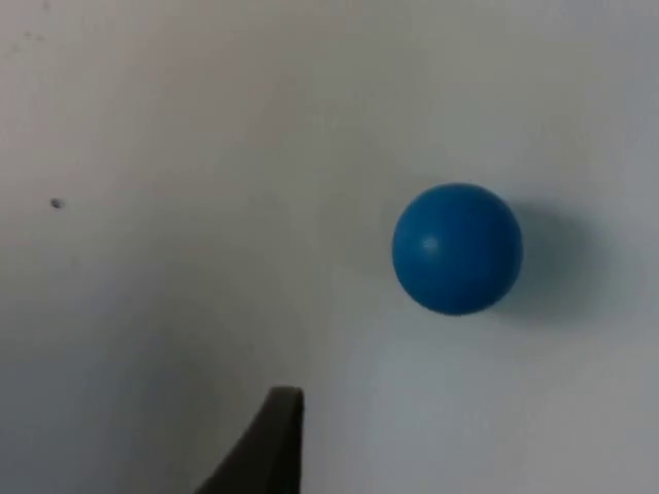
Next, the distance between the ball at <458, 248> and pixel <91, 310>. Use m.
~0.140 m
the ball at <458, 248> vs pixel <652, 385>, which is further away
pixel <652, 385>
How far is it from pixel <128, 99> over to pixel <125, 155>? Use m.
~0.021 m
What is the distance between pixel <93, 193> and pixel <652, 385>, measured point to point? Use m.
~0.222 m
